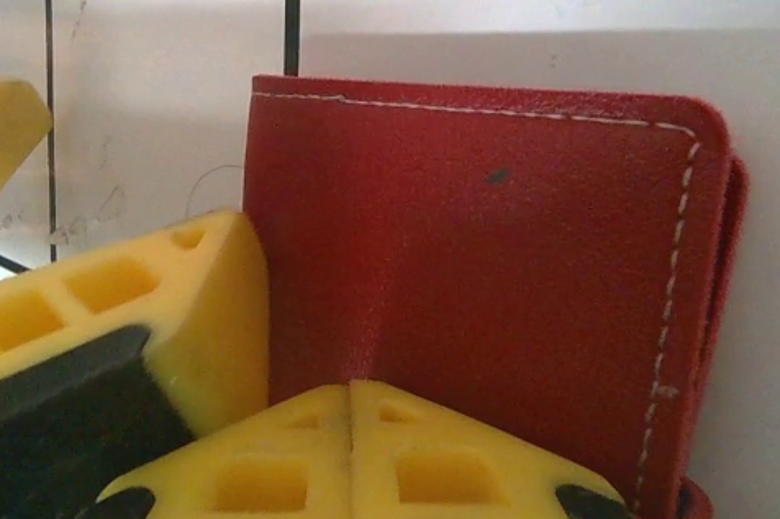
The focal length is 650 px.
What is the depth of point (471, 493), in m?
0.071
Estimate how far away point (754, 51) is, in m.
0.073
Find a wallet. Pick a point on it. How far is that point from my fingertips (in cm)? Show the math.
Where the fingertips would meet: pixel (351, 419), depth ≈ 9.3 cm
Wallet: pixel (510, 256), depth ≈ 8.2 cm
Ahead = object depth - fingertip depth = 8.2 - 9.3 = -1.1 cm
Right of the fingertips ≈ 2.0 cm
Down from the fingertips ≈ -2.5 cm
Straight-line distance = √(ahead² + right² + down²) = √((-1.1)² + 2.0² + (-2.5)²) = 3.4 cm
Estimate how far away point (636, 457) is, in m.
0.074
